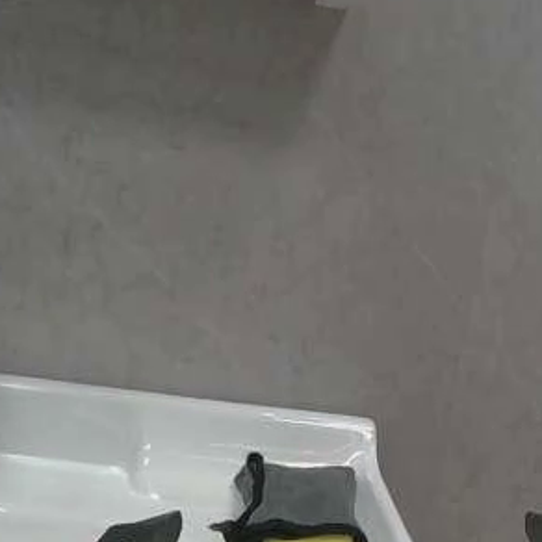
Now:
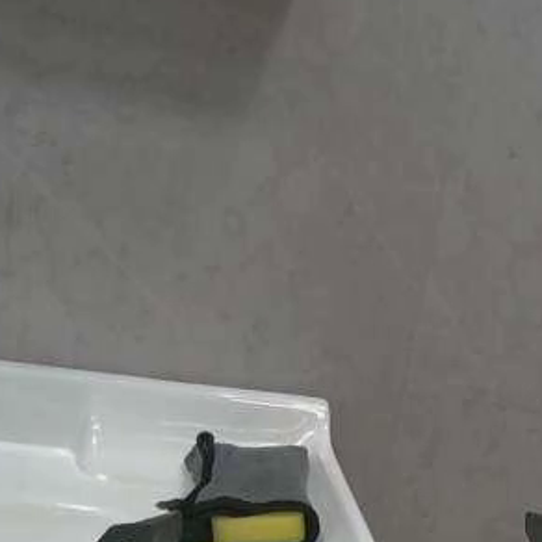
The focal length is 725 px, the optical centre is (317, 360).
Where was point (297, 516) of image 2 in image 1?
[347, 539]
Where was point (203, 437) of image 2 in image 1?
[252, 457]
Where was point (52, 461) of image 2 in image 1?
[106, 480]
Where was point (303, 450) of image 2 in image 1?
[350, 470]
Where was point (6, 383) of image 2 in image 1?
[63, 403]
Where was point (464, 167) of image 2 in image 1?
[511, 189]
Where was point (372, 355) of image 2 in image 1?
[417, 375]
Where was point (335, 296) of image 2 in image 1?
[381, 317]
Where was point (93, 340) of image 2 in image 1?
[146, 361]
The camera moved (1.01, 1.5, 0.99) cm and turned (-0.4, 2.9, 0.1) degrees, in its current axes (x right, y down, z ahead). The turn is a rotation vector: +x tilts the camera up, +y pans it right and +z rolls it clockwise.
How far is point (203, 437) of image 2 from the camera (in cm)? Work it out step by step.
Match in image 1: (252, 457)
Lens distortion: small
Corrected for the turn = (252, 457) rotated by (0.4, -2.9, -0.1) degrees = (215, 453)
Parallax in y = 453 - 437 = 16 px
Pixels from centre = 453 - 360 = 93 px
Depth = (focal length · move down - pixels from centre · move ahead) / parallax = (725 · 1.5 - 93 · 0.99) / 16 = (1087.5 - 92.07) / 16 = 995.43 / 16 = 62.2 cm
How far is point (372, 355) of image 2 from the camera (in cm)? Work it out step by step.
Match in image 1: (417, 375)
Lens distortion: small
Corrected for the turn = (417, 375) rotated by (0.4, -2.9, -0.1) degrees = (380, 370)
Parallax in y = 370 - 355 = 15 px
Pixels from centre = 370 - 360 = 10 px
Depth = (focal length · move down - pixels from centre · move ahead) / parallax = (725 · 1.5 - 10 · 0.99) / 15 = (1087.5 - 9.9) / 15 = 1077.6 / 15 = 71.8 cm
